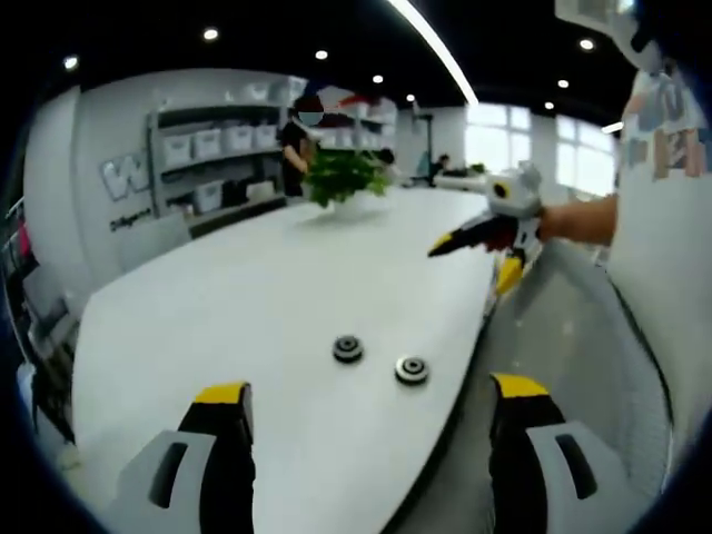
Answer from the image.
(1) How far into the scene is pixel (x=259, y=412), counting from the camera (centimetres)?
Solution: The range from the camera to pixel (x=259, y=412) is 23.3cm.
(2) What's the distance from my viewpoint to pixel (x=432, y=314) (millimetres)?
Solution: From the viewpoint of this photo, pixel (x=432, y=314) is 399mm away.
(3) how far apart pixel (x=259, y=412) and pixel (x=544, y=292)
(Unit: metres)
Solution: The distance of pixel (x=259, y=412) from pixel (x=544, y=292) is about 0.392m.
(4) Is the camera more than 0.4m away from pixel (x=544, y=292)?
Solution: no
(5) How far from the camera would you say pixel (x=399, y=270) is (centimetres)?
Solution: The distance from the camera to pixel (x=399, y=270) is 54.7cm.
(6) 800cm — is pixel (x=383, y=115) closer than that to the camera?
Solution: yes
